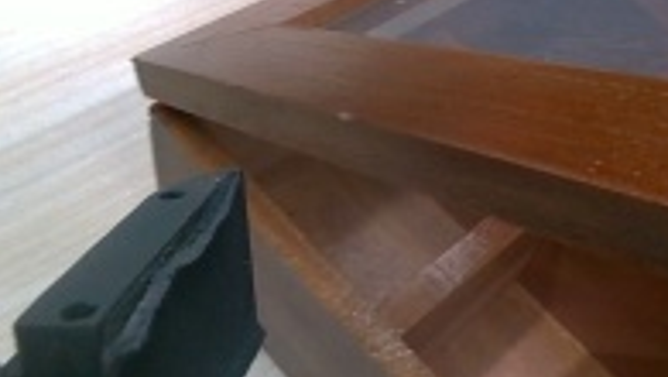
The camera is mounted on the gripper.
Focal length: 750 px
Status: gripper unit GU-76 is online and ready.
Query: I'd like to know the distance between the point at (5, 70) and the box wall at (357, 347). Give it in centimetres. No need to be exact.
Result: That's roughly 15 cm.
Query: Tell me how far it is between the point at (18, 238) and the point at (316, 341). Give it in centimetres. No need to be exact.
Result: About 9 cm apart.
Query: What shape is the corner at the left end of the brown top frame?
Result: It is a fairly square, sharp-edged corner.
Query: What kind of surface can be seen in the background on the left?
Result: A pale, streaked surface
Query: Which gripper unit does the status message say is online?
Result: GU-76
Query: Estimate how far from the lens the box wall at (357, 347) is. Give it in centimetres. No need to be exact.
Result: Estimated at 13 cm.
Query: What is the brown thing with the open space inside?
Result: A wooden box or drawer
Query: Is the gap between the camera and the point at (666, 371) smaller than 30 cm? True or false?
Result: True
